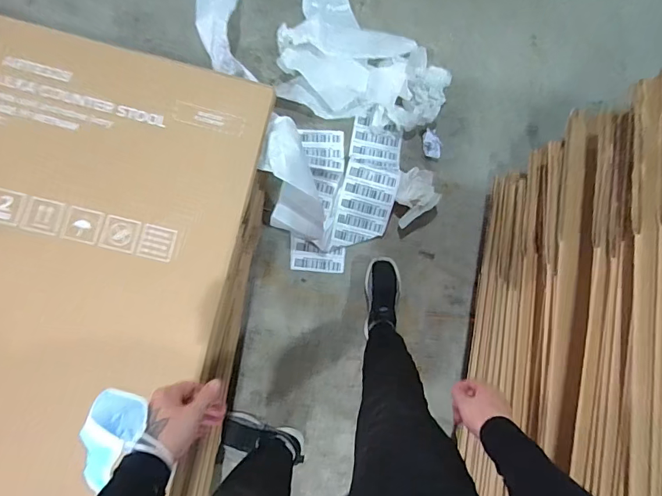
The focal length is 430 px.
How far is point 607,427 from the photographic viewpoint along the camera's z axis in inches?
28.87

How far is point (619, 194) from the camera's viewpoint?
79.2 cm

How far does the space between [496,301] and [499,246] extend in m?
0.150

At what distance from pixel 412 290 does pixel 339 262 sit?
0.847ft

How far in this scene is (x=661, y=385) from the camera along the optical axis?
2.209 feet

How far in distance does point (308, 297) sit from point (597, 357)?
2.444 feet

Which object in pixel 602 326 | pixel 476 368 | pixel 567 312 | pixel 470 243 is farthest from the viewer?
pixel 470 243

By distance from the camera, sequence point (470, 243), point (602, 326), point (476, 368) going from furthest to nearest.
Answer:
point (470, 243) > point (476, 368) > point (602, 326)

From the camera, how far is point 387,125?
4.293 feet

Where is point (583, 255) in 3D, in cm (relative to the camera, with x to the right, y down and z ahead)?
(52.0, 1.5, 88.4)

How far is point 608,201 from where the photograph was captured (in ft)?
2.672

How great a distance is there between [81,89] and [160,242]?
1.147 feet

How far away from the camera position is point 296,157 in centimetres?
98.5

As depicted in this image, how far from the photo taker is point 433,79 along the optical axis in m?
1.325

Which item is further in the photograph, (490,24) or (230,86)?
(490,24)

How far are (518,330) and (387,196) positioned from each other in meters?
0.498

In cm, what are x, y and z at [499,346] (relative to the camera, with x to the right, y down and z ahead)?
(43.2, 25.2, 109.7)

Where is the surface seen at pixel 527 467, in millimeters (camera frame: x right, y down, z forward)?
(220, 245, 479)

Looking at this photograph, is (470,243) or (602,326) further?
(470,243)

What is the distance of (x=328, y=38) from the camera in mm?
1256

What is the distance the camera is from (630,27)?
1.543 meters

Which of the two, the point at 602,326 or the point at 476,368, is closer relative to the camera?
the point at 602,326

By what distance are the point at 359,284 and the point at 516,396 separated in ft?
1.666
